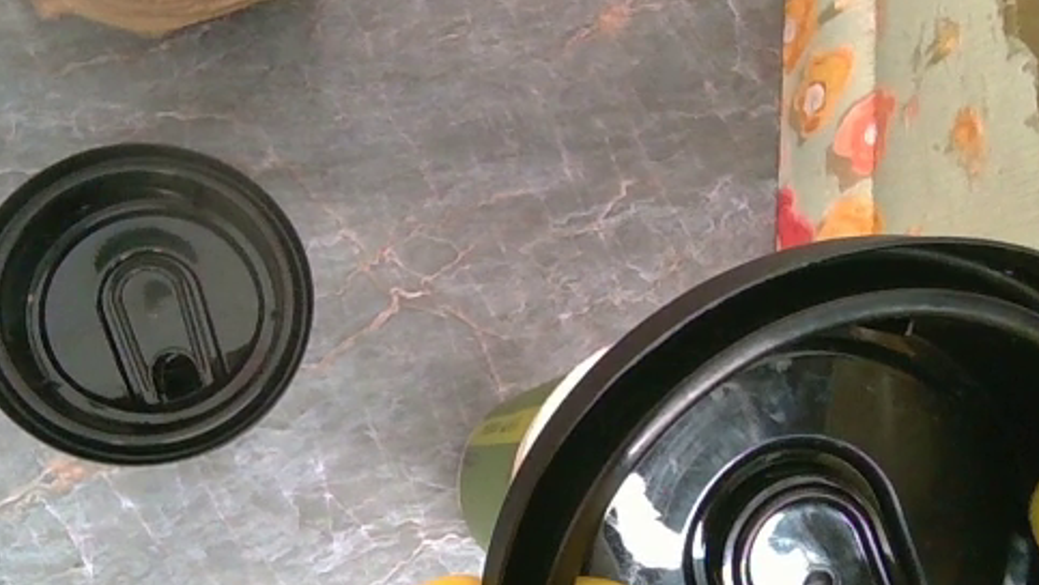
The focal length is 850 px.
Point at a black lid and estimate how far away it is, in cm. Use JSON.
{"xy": [140, 293], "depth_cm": 24.6}
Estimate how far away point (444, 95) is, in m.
0.33
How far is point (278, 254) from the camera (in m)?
0.25
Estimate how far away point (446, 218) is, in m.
0.32
